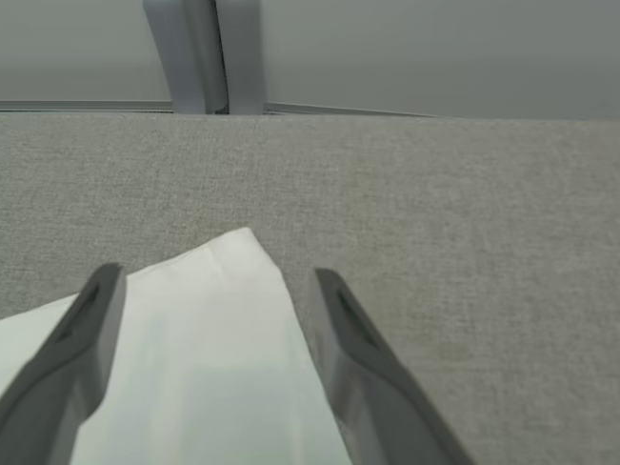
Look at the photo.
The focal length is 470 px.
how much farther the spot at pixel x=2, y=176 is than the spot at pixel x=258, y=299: 30 mm
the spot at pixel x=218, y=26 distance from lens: 475 mm
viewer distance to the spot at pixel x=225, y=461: 139 mm
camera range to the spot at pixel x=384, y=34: 475 mm
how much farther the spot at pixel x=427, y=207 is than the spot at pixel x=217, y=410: 48 mm
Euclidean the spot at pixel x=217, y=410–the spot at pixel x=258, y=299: 40 mm
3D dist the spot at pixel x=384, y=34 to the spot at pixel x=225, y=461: 436 mm
